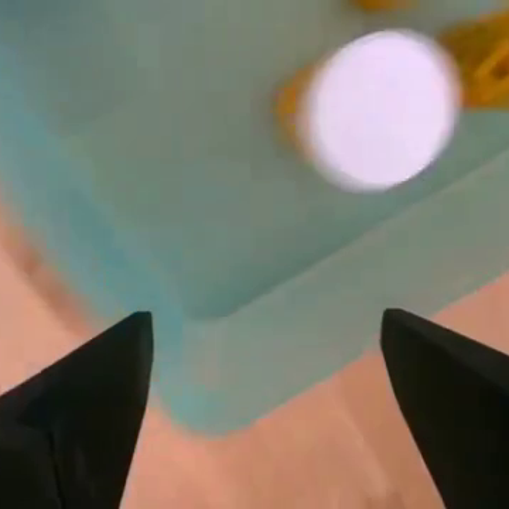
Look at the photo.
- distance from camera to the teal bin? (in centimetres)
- 18.9 cm
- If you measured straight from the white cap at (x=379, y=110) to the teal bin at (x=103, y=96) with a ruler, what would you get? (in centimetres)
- 11.3 cm
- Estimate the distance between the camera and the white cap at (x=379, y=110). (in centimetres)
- 13.3 cm
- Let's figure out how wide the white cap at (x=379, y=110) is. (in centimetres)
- 4.8 cm
